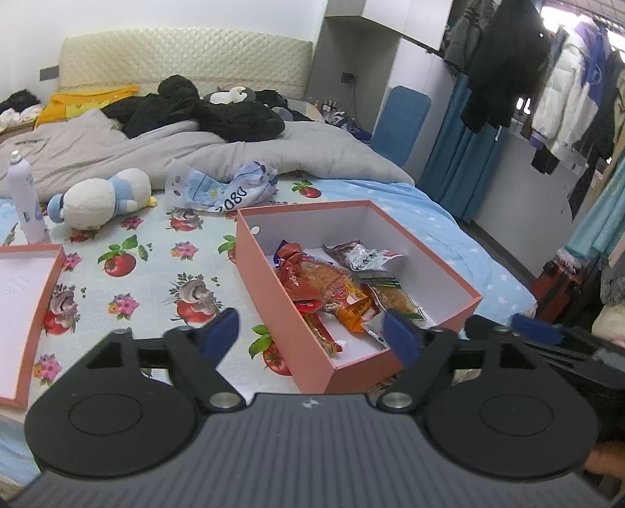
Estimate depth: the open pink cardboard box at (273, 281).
38.4 centimetres.

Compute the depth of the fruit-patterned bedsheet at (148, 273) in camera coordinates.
47.8 centimetres.

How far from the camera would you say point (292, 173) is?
95.3 centimetres.

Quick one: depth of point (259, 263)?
42.4 centimetres.

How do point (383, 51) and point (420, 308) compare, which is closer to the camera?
Point (420, 308).

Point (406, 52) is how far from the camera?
163.7 centimetres.

